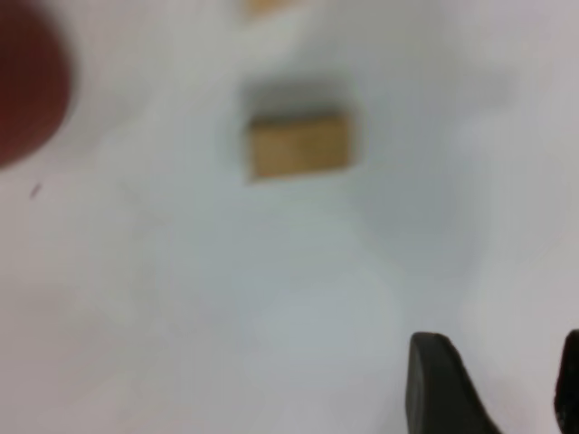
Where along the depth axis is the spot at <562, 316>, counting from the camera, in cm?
40.2

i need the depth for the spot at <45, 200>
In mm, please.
361

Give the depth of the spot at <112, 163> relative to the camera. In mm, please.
352

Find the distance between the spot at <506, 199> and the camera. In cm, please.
36.6

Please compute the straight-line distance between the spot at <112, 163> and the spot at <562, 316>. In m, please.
0.332

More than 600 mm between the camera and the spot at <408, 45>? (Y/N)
N.

